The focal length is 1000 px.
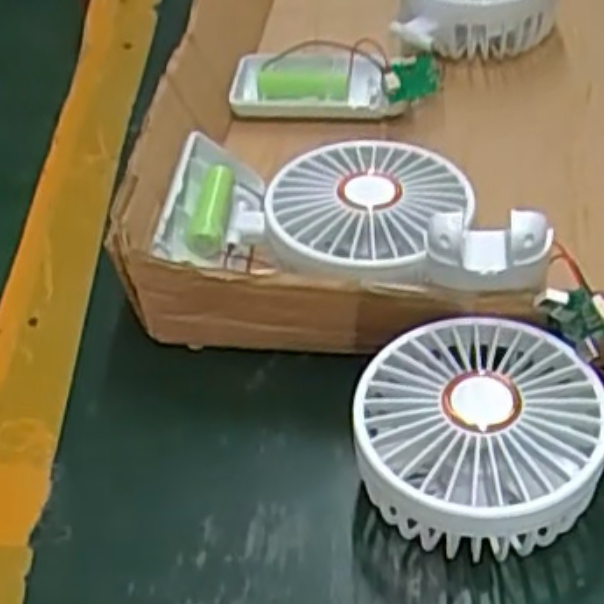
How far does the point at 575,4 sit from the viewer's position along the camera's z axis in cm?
60.8

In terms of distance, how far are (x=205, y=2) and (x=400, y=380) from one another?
27.4 cm

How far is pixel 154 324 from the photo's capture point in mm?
427

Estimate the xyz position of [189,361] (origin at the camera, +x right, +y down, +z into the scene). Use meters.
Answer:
(-0.048, 0.026, 0.430)

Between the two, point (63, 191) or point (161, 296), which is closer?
point (161, 296)

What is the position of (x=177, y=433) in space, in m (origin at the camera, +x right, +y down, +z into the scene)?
(-0.050, 0.053, 0.400)

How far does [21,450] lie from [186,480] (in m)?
0.070

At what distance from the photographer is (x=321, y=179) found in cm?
43.4

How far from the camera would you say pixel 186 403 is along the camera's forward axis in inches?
16.16

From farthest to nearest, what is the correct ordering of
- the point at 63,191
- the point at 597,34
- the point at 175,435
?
the point at 597,34 → the point at 63,191 → the point at 175,435

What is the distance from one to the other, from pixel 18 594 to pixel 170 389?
0.104 meters

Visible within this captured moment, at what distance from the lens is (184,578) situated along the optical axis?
35.0 centimetres

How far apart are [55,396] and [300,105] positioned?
21.2 centimetres

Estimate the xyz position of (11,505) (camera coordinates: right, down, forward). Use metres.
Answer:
(-0.111, 0.077, 0.379)

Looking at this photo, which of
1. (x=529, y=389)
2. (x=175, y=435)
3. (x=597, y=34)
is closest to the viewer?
(x=529, y=389)

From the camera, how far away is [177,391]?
418 millimetres

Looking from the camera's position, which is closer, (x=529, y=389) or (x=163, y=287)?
(x=529, y=389)

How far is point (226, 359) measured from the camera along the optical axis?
43.0 centimetres

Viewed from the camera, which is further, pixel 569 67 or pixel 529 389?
pixel 569 67

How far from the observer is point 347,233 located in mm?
411

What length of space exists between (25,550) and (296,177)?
0.190 metres

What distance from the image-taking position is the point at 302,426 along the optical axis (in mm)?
396

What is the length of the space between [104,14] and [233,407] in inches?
13.34
